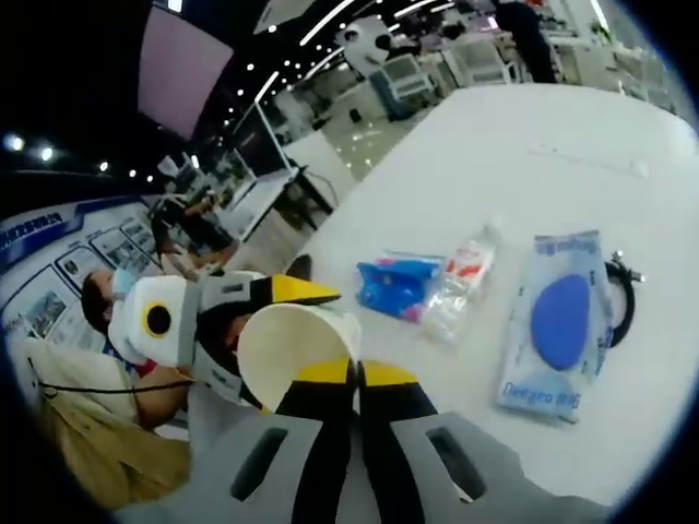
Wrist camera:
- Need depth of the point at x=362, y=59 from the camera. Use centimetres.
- Close to 243cm.
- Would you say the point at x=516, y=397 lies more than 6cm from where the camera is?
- yes
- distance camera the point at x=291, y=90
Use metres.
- It's roughly 3.89m from the lens.
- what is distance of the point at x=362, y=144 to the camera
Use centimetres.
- About 342cm.
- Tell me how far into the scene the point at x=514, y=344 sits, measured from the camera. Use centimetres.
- Close to 20cm.
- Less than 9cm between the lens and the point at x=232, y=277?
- no
